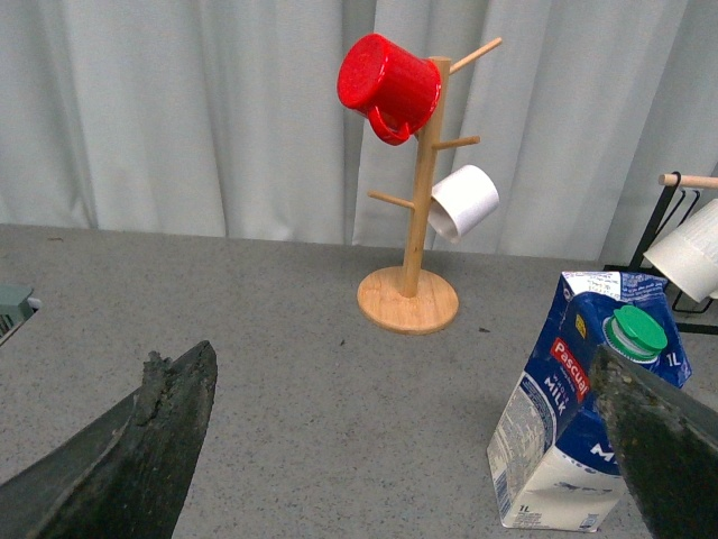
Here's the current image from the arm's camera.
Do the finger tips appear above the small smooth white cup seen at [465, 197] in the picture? no
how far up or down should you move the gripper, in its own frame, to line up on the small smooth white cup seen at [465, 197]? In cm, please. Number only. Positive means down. +10.6
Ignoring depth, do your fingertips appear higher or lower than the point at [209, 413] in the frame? higher
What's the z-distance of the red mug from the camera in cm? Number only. 37.8
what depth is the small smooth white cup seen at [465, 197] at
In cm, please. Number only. 49.6
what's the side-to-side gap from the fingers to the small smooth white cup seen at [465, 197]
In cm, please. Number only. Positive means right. +10.9
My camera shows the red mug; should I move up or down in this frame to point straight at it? up
